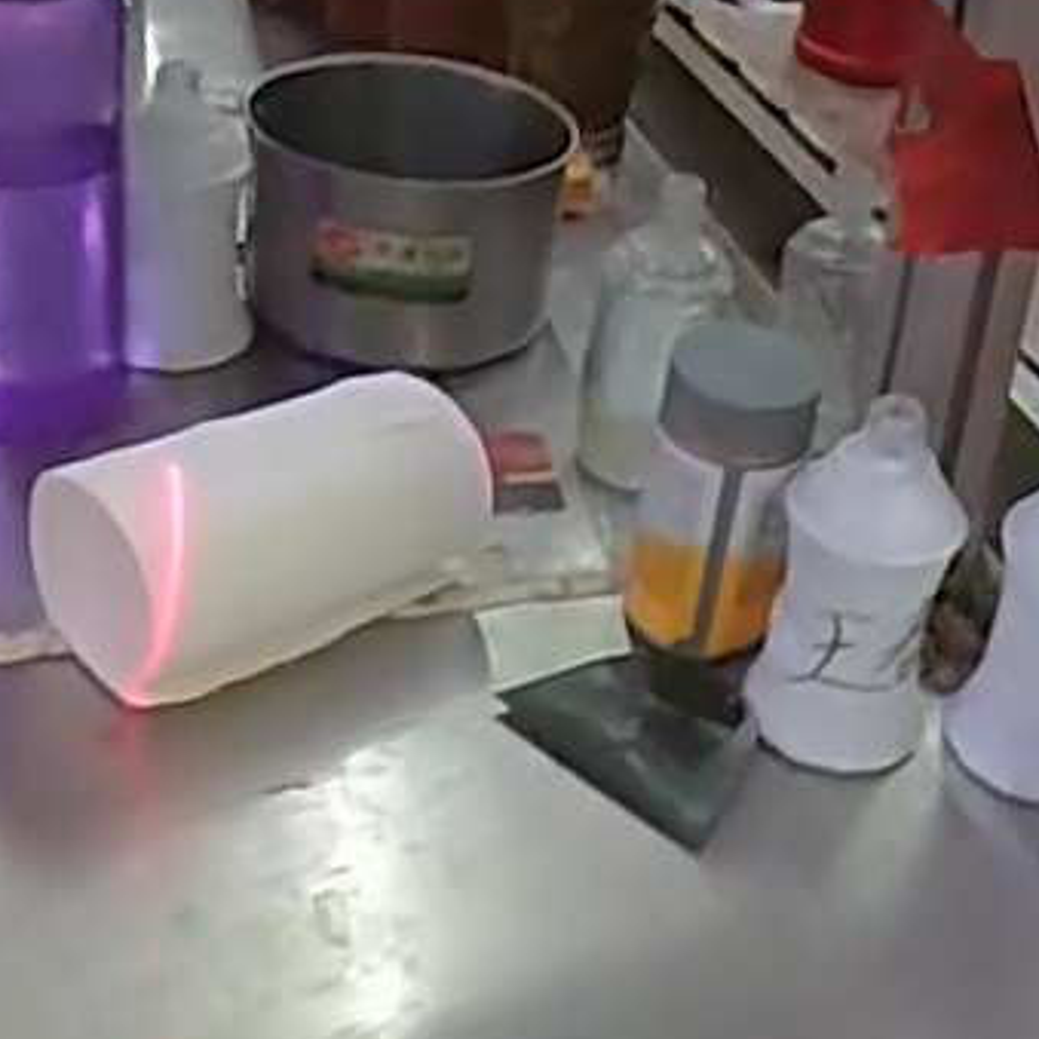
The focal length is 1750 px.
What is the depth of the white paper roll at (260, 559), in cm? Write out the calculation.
Endpoints: (43, 609), (491, 472)
Actual span ≈ 15.5 cm
Span in the image = √((491 - 43)² + (609 - 472)²) = 468 px
Depth = focal length × actual span / span in the image = 1750 × 15.5 / 468 = 58.0 cm
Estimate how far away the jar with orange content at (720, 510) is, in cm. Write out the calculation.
Endpoints: (757, 321), (685, 657)
Actual span ≈ 11.5 cm
Span in the image = √((757 - 685)² + (657 - 321)²) = 344 px
Depth = focal length × actual span / span in the image = 1750 × 11.5 / 344 = 58.5 cm
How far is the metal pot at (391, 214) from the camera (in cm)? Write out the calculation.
Endpoints: (248, 141), (578, 141)
Actual span ≈ 14.6 cm
Span in the image = 578 - 248 = 330 px
Depth = focal length × actual span / span in the image = 1750 × 14.6 / 330 = 77.4 cm
